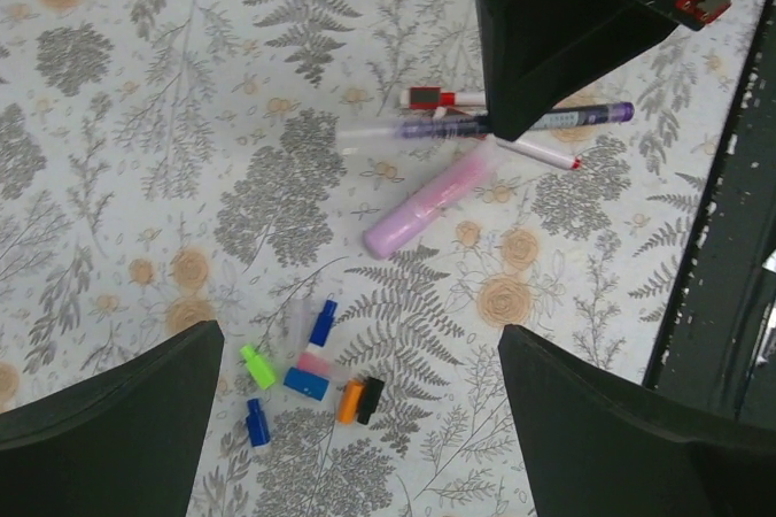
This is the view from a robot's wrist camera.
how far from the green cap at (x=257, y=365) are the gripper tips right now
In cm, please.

23.4

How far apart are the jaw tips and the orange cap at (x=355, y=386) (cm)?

22.1

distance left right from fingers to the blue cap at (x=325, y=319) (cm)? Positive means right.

-3.0

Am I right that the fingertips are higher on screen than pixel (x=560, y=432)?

yes

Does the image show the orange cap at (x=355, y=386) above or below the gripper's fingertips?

below

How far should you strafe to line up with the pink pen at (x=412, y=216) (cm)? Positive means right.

3.3

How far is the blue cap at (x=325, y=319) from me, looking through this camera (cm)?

36.2

